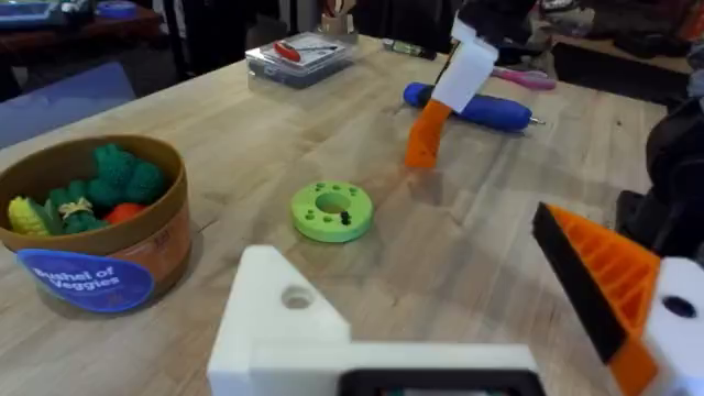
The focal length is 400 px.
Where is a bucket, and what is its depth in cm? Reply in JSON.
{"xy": [138, 248], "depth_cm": 29.2}
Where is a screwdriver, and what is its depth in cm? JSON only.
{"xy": [497, 113], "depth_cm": 62.5}
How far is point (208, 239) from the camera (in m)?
0.405
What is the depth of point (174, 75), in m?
2.873
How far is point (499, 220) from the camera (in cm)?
46.2
